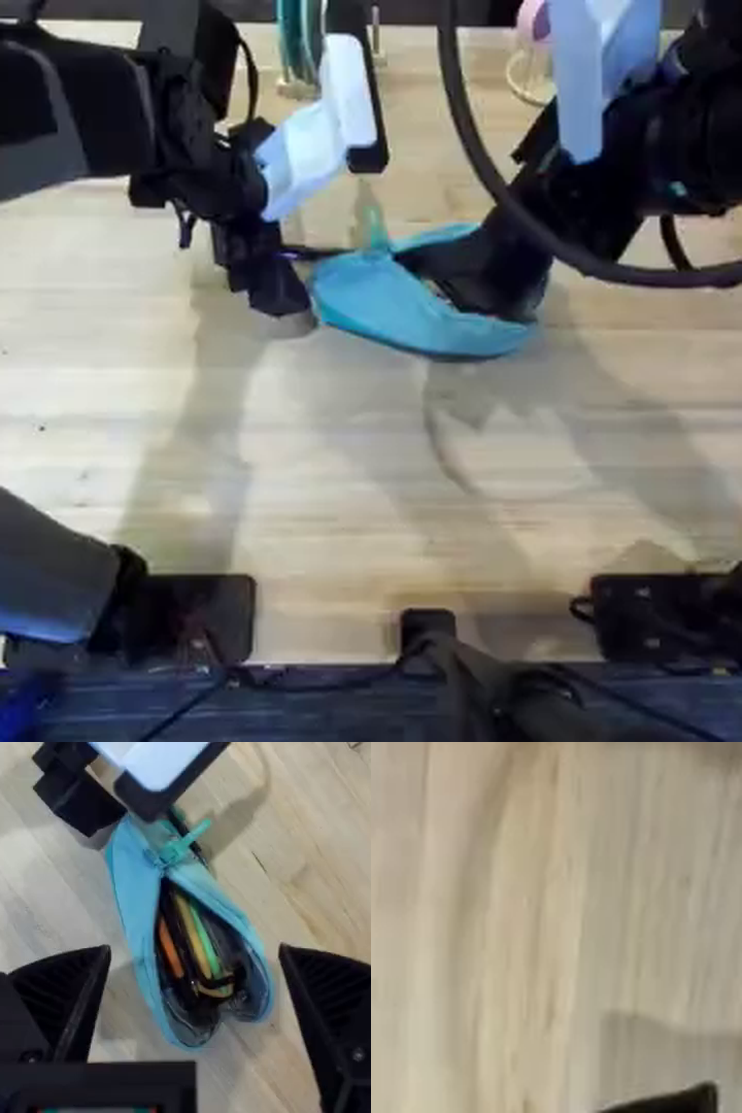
The range from the camera to pixel column 667, row 842 is 9 inches.
In this image, the depth of pixel column 438, row 903 is roughly 10 inches.
Along the camera's viewing axis, pixel column 499, row 857 is 9 inches out.
Pixel column 654, row 951 sits 9 inches from the camera.
The distance separating pixel column 478, row 992 and pixel column 580, row 966 is roughly 1 inch.
The camera is separated from pixel column 588, row 842 by 9 inches.
In this image, the depth of pixel column 478, row 992 is roughly 10 inches.
As far as I can tell, pixel column 580, row 966 is 9 inches from the camera.
